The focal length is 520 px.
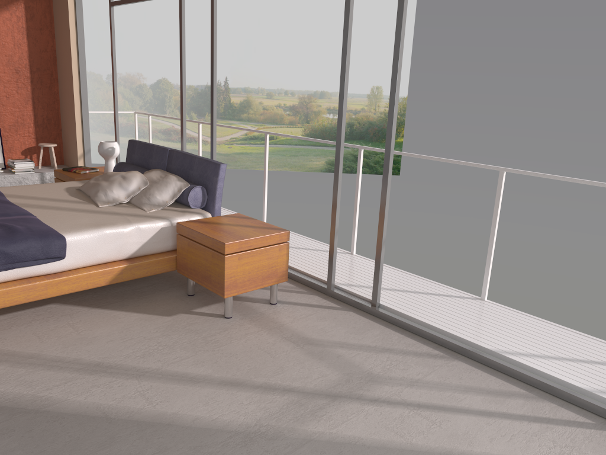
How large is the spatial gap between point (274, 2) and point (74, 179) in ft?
64.7

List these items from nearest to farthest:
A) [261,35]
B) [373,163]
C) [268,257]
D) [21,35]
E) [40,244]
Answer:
[40,244]
[268,257]
[21,35]
[261,35]
[373,163]

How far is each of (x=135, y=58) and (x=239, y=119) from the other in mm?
5142

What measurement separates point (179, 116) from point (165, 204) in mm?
20616

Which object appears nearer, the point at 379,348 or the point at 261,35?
the point at 379,348

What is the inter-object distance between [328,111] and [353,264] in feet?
66.2

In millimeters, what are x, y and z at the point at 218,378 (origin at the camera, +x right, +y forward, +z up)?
(-468, 2892, -830)

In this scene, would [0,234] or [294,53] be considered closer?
[0,234]

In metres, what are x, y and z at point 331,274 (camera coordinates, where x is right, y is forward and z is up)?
(0.22, 4.04, -0.36)

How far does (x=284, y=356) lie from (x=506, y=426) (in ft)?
4.15

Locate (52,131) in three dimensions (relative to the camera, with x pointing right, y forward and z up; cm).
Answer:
(-362, 761, 139)

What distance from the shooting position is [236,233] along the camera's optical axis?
3.63 meters

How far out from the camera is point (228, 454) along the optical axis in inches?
90.6

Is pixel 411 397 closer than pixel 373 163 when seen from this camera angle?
Yes

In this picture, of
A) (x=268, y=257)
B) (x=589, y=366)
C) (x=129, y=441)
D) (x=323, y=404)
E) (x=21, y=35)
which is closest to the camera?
(x=129, y=441)

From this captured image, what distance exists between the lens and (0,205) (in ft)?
13.0

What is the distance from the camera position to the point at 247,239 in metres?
3.53

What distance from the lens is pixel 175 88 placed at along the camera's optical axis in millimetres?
23382

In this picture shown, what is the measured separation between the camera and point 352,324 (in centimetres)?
362

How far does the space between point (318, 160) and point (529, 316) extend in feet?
69.5

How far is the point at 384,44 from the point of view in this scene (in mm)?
23340

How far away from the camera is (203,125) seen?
23877 millimetres

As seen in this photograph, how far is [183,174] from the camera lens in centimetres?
460
